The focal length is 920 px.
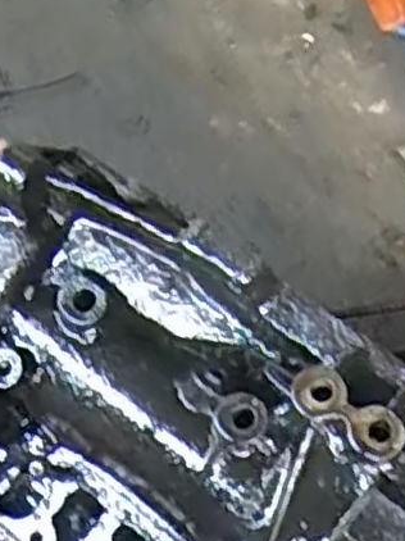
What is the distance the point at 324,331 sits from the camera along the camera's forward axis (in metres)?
0.441

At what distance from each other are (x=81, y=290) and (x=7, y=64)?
73.0 centimetres

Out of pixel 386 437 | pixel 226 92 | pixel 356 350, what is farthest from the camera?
pixel 226 92

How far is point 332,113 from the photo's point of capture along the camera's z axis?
112.5 centimetres

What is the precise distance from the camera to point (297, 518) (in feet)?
1.312

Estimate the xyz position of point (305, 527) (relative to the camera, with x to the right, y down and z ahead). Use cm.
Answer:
(4.5, 11.2, 39.9)

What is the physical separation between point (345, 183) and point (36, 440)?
637 mm

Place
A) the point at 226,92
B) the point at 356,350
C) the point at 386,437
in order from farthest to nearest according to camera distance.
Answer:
the point at 226,92 → the point at 356,350 → the point at 386,437

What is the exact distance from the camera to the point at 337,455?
40.3 cm

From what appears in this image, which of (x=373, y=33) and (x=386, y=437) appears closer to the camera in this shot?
(x=386, y=437)

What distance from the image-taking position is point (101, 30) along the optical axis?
1.159m

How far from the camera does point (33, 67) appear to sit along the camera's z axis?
1.107 m

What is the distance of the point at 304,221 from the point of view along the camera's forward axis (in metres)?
1.004

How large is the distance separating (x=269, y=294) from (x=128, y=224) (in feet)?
0.256

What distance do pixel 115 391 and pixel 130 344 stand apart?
0.027 meters

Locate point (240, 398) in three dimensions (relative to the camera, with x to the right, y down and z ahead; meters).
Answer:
(0.017, 0.057, 0.409)

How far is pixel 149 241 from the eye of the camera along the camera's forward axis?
461mm

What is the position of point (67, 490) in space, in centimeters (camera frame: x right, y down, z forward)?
(-7.3, 11.9, 48.6)

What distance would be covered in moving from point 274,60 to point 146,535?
0.816 m

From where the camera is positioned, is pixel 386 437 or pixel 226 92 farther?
pixel 226 92

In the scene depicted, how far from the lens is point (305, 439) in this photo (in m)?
0.405
